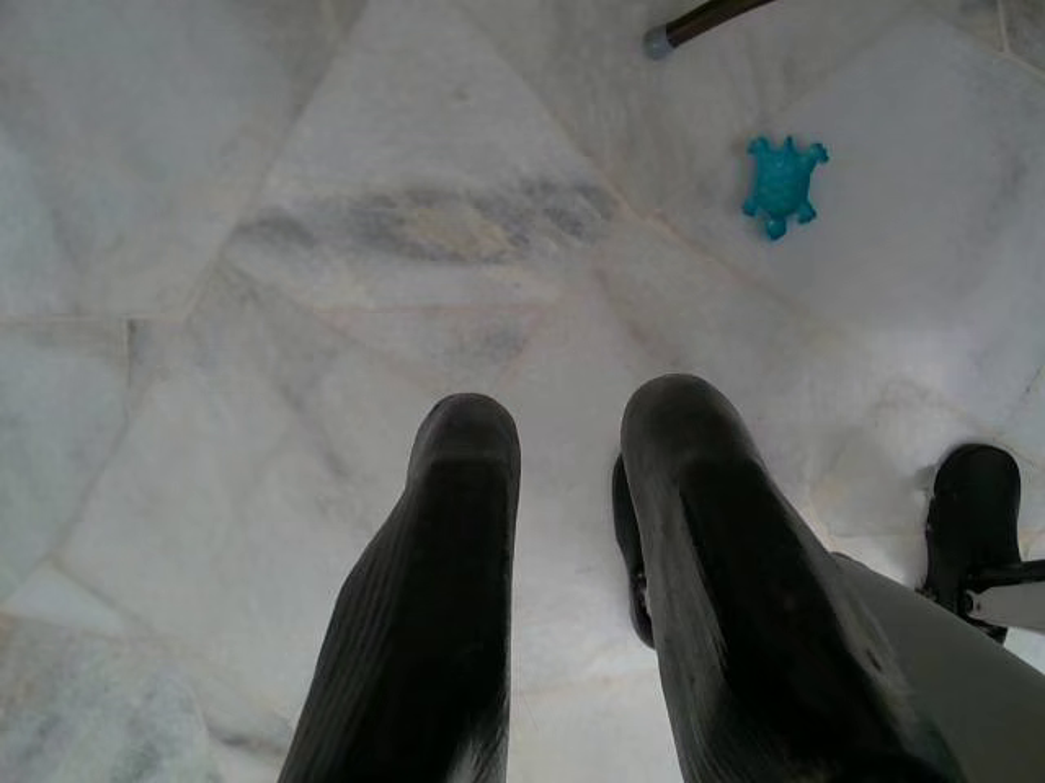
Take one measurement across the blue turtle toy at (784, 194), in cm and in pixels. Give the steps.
Physical span: about 8.7 cm
Edge pixels: (781, 234), (790, 137)
Span in pixels = sqrt((790 - 781)^2 + (234 - 137)^2) = 97 px
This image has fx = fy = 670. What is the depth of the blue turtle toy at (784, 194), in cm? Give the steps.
Depth = focal length * physical span / span in pixels = 670 * 8.7 / 97 = 60.1 cm
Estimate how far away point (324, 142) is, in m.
0.654
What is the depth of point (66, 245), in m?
0.686
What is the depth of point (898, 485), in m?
0.619
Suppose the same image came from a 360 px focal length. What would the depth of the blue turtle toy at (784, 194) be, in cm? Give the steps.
Depth = focal length * physical span / span in pixels = 360 * 8.7 / 97 = 32.3 cm
